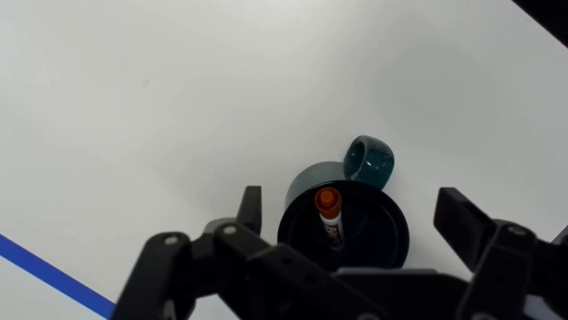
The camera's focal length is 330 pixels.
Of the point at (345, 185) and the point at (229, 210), the point at (345, 185) is higher.
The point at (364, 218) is 0.015 metres above the table.
